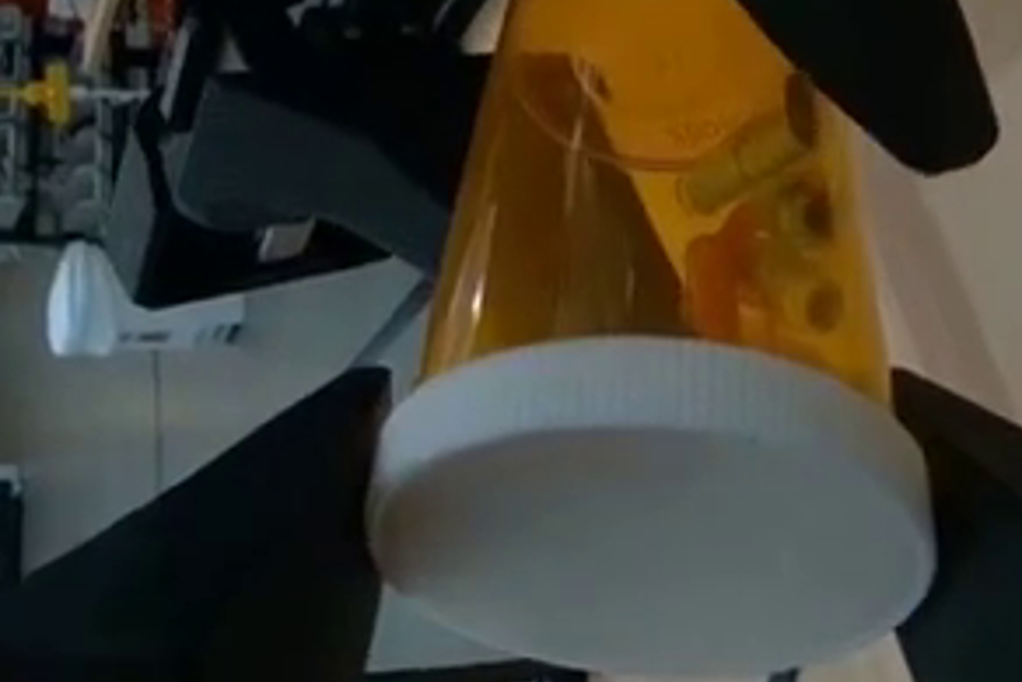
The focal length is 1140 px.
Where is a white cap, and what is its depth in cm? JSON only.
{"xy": [652, 498], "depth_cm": 8.3}
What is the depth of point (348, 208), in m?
0.153
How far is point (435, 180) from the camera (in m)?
0.148
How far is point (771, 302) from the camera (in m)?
0.089
